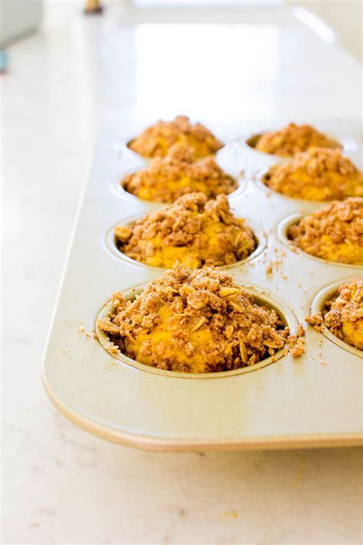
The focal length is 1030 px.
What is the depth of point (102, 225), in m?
0.430
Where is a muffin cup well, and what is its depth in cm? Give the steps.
Location: (263, 362)
Edges: (101, 344), (295, 329)
Apparent size = √((295 − 101)² + (344 − 329)²) = 195 px
Actual size ≈ 6.9 cm
Depth = focal length × actual size / apparent size = 1030 × 6.9 / 195 = 36.4 cm
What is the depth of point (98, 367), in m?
0.332
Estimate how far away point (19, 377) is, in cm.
37.7
